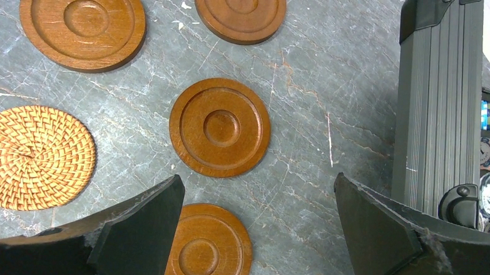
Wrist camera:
end effector tip to the woven coaster at column 46, row 147 distance: 0.224 m
